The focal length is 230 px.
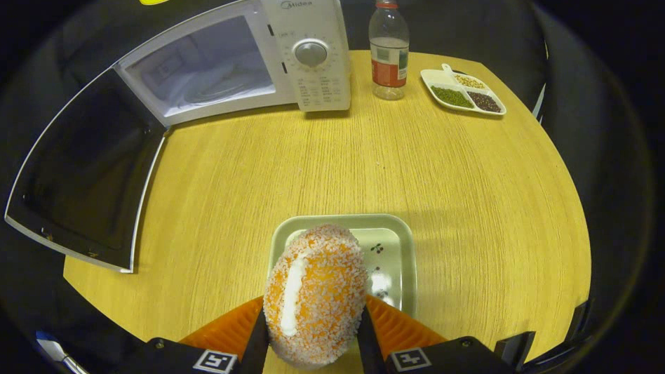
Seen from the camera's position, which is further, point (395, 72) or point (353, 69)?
point (353, 69)

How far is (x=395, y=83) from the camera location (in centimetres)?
33.2

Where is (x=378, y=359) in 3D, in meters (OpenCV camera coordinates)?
(0.022, 0.079, 0.066)

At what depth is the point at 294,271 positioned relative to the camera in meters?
0.107

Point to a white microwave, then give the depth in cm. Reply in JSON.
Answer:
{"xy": [254, 60], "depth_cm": 43.0}

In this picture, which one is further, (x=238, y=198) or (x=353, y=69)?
(x=353, y=69)

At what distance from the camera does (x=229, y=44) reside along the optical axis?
16.42 inches

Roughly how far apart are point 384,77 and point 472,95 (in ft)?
0.602

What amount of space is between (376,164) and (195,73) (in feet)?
1.802

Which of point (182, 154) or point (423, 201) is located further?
point (182, 154)

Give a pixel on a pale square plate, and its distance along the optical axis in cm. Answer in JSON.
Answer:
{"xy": [394, 257], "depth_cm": 22.1}

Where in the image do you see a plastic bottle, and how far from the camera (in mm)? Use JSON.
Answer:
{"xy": [389, 49], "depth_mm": 273}

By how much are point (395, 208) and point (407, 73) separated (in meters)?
0.373

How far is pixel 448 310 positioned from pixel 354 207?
0.560 feet

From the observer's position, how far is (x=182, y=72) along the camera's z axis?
0.414 meters

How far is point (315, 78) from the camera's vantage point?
28.1cm

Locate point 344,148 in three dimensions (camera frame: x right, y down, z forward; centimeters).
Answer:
(1.8, -6.1, 31.1)

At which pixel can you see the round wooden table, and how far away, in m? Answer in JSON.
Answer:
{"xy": [353, 165], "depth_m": 0.292}

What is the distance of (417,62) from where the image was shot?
45.9 centimetres

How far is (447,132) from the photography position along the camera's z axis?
312 millimetres

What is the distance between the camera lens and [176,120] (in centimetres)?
37.5
